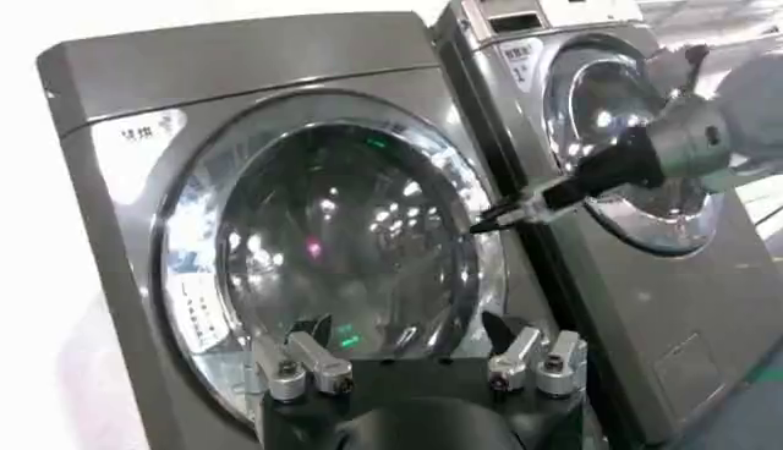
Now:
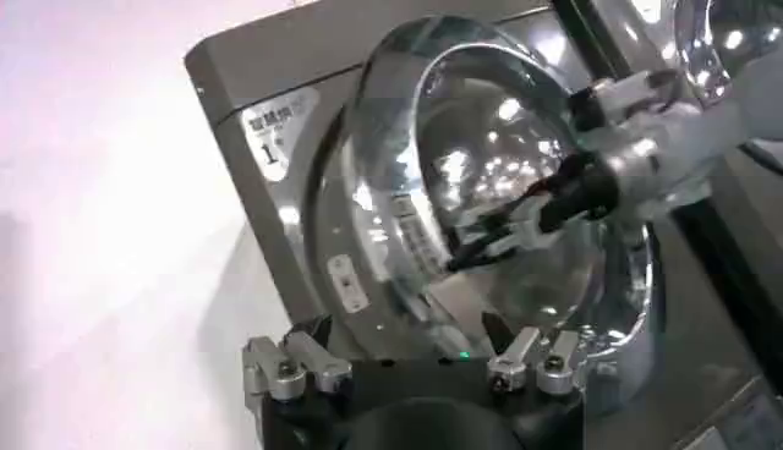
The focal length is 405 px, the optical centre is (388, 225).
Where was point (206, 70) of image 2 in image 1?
[61, 76]
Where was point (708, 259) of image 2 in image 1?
[560, 312]
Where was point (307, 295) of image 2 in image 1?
[145, 330]
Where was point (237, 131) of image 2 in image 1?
[91, 143]
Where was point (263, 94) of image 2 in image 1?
[125, 110]
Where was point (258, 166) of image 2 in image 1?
[107, 186]
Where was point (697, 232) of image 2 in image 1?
[552, 287]
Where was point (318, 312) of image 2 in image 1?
[155, 349]
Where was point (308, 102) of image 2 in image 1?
[174, 124]
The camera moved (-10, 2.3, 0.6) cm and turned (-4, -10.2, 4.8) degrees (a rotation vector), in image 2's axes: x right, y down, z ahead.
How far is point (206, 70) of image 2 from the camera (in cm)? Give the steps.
Same point in image 1: (61, 76)
Lens distortion: small
Without the rotation = (61, 76) rotated by (4, 10.2, -4.8) degrees = (149, 85)
Parallax in x = 149 - 206 = -57 px
Pixels from centre = 149 - 388 = -239 px
Depth = (focal length × move right - pixels from centre × move ahead) / parallax = (405 × (-10) - (-239) × 0.6) / (-57) = (-4050 - (-143.4)) / (-57) = -3906.6 / (-57) = 68.5 cm
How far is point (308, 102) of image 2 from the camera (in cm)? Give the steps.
Same point in image 1: (174, 124)
Lens distortion: small
Without the rotation = (174, 124) rotated by (4, 10.2, -4.8) degrees = (248, 117)
Parallax in x = 248 - 308 = -60 px
Pixels from centre = 248 - 388 = -140 px
Depth = (focal length × move right - pixels from centre × move ahead) / parallax = (405 × (-10) - (-140) × 0.6) / (-60) = (-4050 - (-84)) / (-60) = -3966 / (-60) = 66.1 cm
